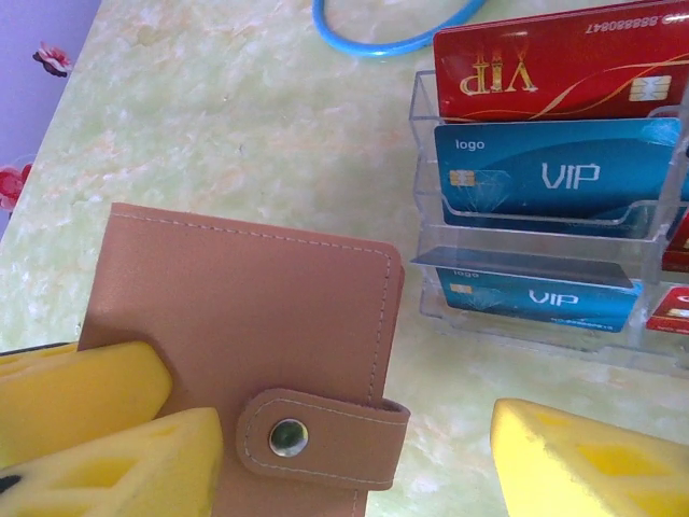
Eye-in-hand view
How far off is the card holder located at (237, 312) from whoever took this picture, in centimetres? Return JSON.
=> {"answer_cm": 11}
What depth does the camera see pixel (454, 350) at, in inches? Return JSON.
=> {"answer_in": 9}
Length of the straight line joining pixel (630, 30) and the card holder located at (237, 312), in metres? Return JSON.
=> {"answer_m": 0.15}
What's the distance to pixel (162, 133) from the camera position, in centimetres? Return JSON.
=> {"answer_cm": 40}
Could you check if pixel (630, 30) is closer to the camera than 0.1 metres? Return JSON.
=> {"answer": false}
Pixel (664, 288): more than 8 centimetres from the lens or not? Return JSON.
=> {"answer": true}
